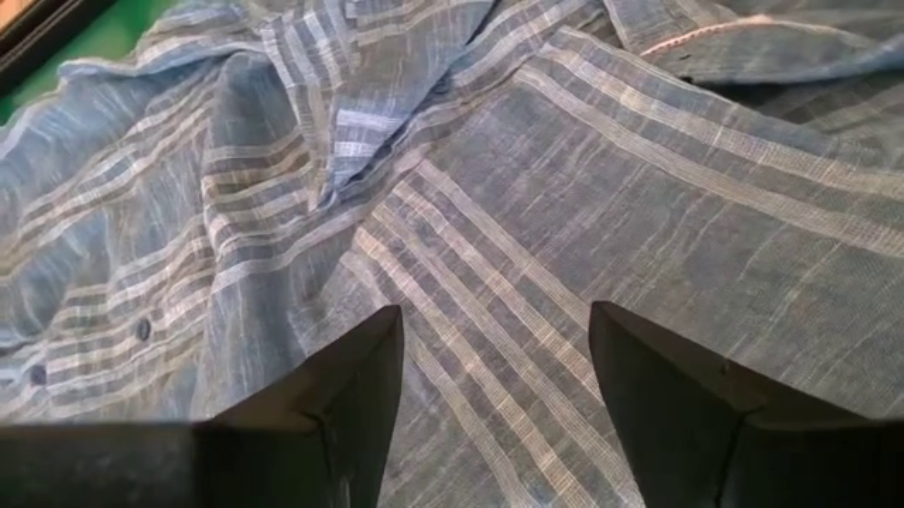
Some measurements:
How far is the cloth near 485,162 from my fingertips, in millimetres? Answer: 140
